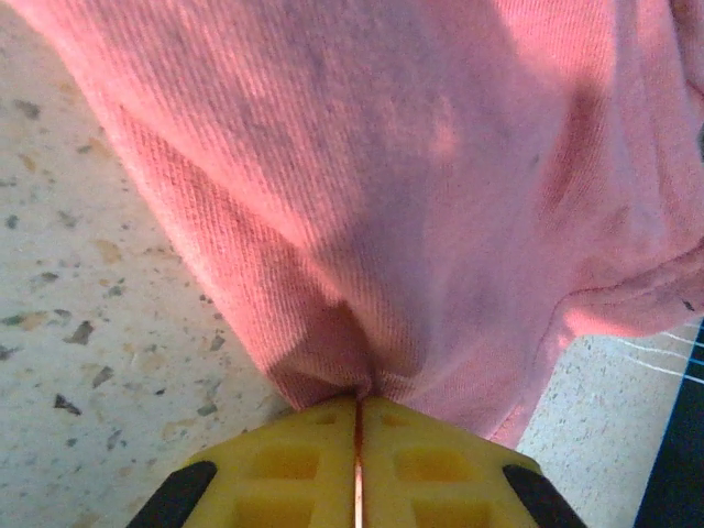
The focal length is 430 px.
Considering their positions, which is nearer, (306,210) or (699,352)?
(306,210)

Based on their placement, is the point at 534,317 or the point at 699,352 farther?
the point at 699,352

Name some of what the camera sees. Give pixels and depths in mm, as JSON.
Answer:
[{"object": "pink t-shirt", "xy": [417, 187], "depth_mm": 67}]

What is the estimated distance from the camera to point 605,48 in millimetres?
88

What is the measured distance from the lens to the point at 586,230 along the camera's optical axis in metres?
0.116

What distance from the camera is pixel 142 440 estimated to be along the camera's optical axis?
2.54 inches

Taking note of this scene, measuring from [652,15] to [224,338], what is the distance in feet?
0.389

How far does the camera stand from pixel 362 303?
7.0cm

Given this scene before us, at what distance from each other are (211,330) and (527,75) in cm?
7.8

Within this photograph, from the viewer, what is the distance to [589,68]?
91mm

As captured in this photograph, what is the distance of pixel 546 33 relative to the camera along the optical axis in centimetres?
8.5

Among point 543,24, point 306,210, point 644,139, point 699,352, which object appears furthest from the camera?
point 699,352

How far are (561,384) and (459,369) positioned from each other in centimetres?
10.0

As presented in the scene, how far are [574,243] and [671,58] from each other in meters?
0.050

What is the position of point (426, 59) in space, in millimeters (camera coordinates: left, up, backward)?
(-11, 30, -63)

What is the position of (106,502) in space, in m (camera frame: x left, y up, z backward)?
(0.036, -0.035, -0.063)

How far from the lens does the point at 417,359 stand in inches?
3.19

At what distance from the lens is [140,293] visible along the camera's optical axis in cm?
6.0
